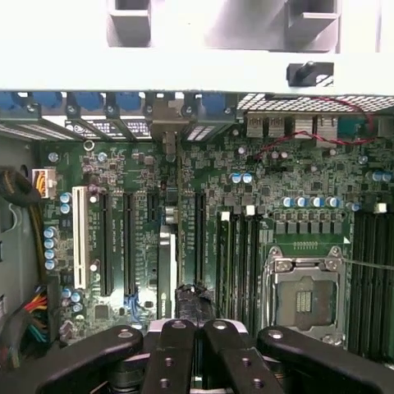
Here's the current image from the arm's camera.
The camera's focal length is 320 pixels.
For the spot at (184, 223) versus the spot at (5, 221), closer to the camera is the spot at (5, 221).
The bare processor socket at (307, 297) and the spot at (16, 14) are 362 mm apart.
The spot at (294, 340) lies at a distance from the spot at (233, 81) of about 96 mm.
Of the spot at (233, 81) and the bare processor socket at (307, 297), the one in front from the camera's view is the spot at (233, 81).
